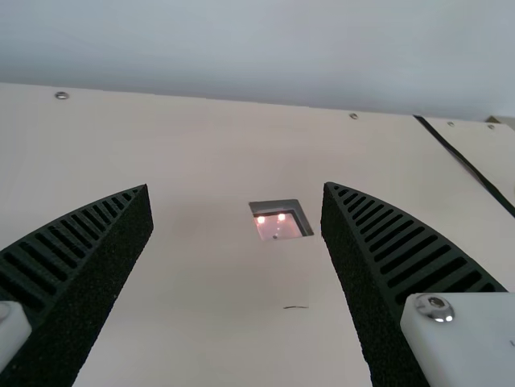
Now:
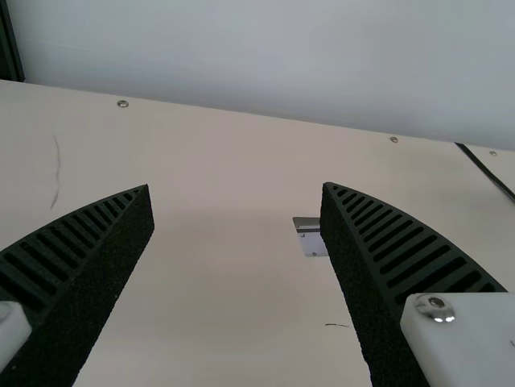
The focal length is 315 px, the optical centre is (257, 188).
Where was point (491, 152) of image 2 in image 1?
[449, 123]
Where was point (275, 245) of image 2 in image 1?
[231, 232]
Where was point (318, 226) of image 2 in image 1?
[276, 209]
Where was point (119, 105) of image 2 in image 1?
[57, 97]
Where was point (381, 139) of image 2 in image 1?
[342, 117]
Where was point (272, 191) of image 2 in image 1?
[227, 177]
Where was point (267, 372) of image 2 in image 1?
[224, 362]
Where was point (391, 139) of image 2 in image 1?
[351, 115]
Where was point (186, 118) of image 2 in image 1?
[134, 106]
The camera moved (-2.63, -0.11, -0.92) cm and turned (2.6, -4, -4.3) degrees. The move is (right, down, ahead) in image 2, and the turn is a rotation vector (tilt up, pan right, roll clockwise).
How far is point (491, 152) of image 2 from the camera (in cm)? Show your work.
Same point in image 1: (449, 123)
Lens distortion: small
Corrected for the turn = (449, 123) rotated by (-2.6, 4, 4.3) degrees = (483, 151)
Shift in x = 483 - 491 = -8 px, too small to triangulate
Estimated depth ≈ 63.3 cm
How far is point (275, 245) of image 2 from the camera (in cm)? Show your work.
Same point in image 1: (231, 232)
Lens distortion: small
Corrected for the turn = (231, 232) rotated by (-2.6, 4, 4.3) degrees = (249, 245)
Shift in x = 249 - 275 = -26 px
Pixels from centre = 249 - 257 = -8 px
Depth = (focal length * move right - pixels from centre * move ahead) / shift = (315 * (-2.63) - (-8) * (-0.92)) / (-26) = (-828.45 - 7.36) / (-26) = -835.81 / (-26) = 32.1 cm
